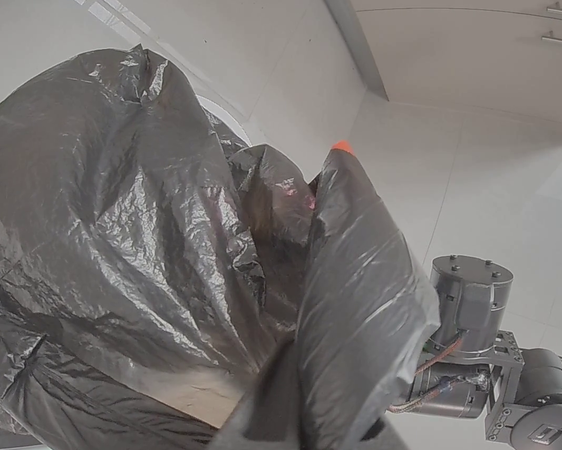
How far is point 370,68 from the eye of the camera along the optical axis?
0.871m

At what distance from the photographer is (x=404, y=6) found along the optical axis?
0.494 metres

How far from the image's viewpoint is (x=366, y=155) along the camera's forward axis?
3.022ft

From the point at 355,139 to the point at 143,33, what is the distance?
0.789 m

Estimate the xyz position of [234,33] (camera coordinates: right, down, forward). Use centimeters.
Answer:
(-10.3, -39.0, 48.0)

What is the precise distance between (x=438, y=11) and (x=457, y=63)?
17.7 centimetres

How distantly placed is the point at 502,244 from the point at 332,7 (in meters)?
0.860

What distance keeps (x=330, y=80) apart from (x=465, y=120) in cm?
47.1

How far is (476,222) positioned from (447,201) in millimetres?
108

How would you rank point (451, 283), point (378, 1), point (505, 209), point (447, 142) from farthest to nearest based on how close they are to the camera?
point (447, 142)
point (505, 209)
point (378, 1)
point (451, 283)

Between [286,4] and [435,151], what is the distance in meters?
0.632

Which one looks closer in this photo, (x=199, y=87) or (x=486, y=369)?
(x=486, y=369)

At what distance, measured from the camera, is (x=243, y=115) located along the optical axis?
583 millimetres

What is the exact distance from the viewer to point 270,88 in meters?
0.612

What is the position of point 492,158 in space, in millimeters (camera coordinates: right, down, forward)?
(647, -193, 679)

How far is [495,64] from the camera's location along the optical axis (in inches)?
19.83

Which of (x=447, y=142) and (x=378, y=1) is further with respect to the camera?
(x=447, y=142)

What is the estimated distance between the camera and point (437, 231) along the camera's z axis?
74.1cm

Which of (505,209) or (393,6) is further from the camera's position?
(505,209)

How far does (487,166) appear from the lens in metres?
0.684

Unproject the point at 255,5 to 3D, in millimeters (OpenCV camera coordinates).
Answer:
(-64, -476, 487)

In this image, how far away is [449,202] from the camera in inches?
28.94

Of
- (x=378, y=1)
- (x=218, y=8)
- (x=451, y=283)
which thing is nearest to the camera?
(x=451, y=283)
